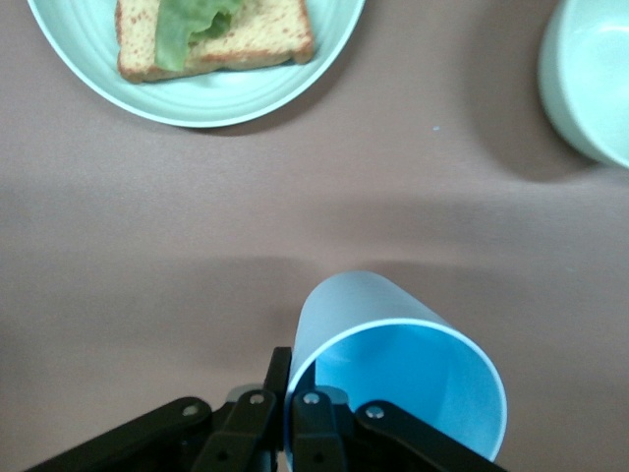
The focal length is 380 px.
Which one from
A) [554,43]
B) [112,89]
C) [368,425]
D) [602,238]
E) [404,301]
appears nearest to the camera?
[368,425]

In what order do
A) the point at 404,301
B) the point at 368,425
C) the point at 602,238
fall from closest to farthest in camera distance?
1. the point at 368,425
2. the point at 404,301
3. the point at 602,238

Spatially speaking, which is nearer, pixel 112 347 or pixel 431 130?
pixel 431 130

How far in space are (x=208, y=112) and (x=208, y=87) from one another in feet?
0.06

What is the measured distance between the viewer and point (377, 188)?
254 mm

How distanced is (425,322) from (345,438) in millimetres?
41

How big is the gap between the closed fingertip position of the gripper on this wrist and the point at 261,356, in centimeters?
11.2

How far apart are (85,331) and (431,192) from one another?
26.0 centimetres

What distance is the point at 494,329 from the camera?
0.880ft

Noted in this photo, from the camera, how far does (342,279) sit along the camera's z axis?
206 mm

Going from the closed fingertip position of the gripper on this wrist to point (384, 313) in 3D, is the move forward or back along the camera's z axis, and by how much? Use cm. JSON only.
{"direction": "back", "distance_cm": 3.8}

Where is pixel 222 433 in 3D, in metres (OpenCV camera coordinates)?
(-0.024, 0.048, 0.094)

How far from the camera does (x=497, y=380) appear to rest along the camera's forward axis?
125 mm

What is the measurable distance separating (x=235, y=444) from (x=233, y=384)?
0.20 meters

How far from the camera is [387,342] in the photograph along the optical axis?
20.4cm

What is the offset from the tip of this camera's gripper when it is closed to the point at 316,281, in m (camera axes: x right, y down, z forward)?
(0.010, -0.034, 0.099)

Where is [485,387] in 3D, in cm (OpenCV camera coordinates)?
(5.9, 5.2, 13.4)

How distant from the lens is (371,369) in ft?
0.65

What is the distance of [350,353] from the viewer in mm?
210

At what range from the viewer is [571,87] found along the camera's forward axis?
23.5 centimetres

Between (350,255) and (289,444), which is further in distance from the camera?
(350,255)

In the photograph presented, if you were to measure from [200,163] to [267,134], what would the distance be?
48mm

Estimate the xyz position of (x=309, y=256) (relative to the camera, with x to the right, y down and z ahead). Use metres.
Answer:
(-0.006, 0.011, 0.261)

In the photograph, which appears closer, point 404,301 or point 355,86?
point 404,301

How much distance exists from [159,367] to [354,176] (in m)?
0.19

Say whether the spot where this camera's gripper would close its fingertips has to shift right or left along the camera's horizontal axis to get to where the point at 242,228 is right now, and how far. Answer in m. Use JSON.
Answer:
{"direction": "left", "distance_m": 0.041}

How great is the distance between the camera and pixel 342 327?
0.400 ft
